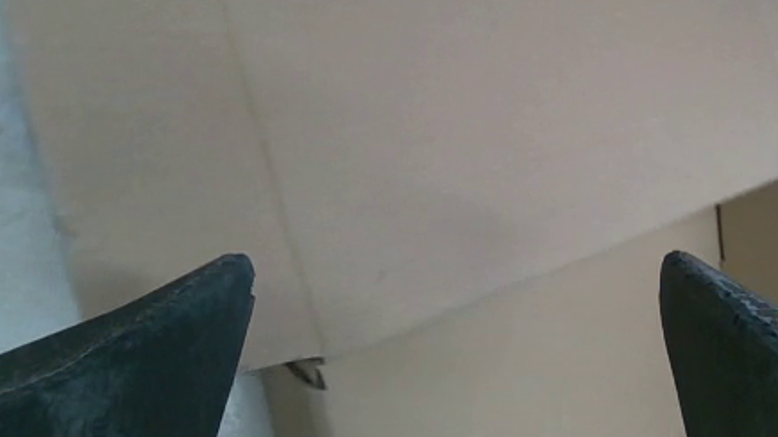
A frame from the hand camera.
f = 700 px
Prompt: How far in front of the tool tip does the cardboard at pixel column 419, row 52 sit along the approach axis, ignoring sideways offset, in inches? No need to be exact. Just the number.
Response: 4

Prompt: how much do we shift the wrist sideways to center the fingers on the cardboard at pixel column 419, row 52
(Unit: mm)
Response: 16 to the left

